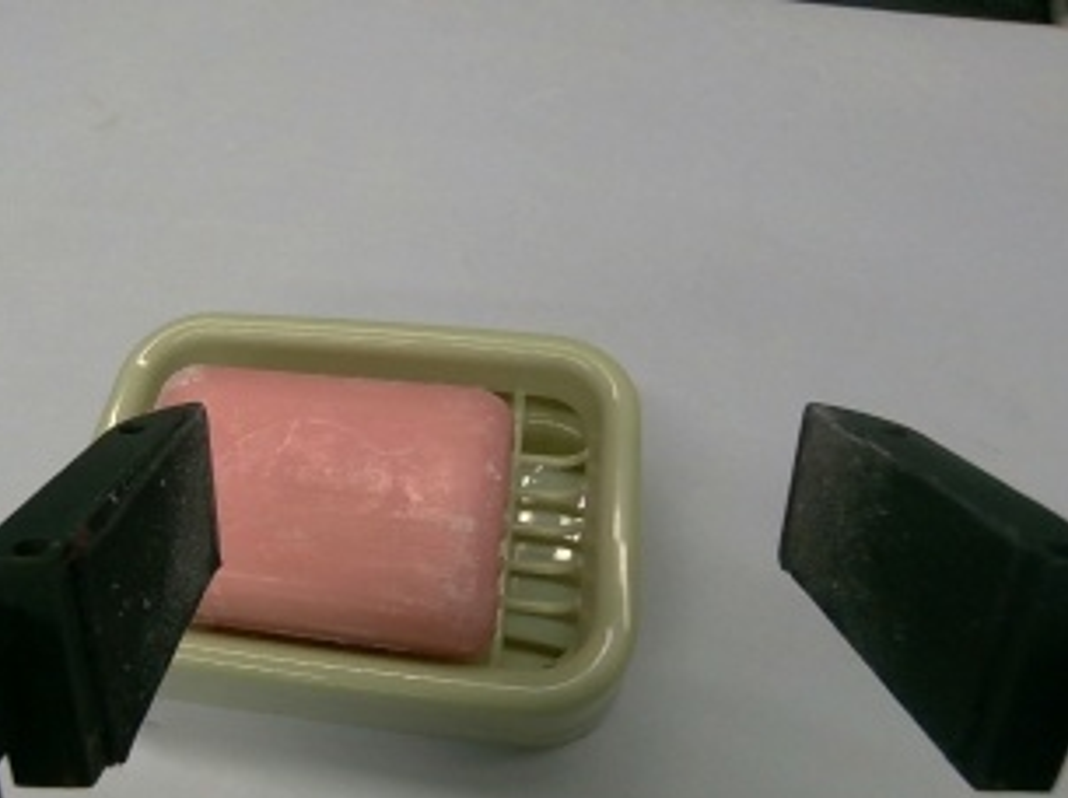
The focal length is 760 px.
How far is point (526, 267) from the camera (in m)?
0.229
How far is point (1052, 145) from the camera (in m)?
0.240
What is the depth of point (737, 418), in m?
0.198
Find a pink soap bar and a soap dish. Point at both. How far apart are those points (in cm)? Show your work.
Pink soap bar: pixel (358, 463), depth ~ 15.0 cm
Soap dish: pixel (526, 698), depth ~ 13.8 cm
Offset in the image plane ~ 5.2 cm
Depth offset = 15.0 - 13.8 = 1.2 cm
Straight-line distance = sqrt(offset in the image plane**2 + depth offset**2) = sqrt(5.2**2 + 1.2**2) = 5.3 cm
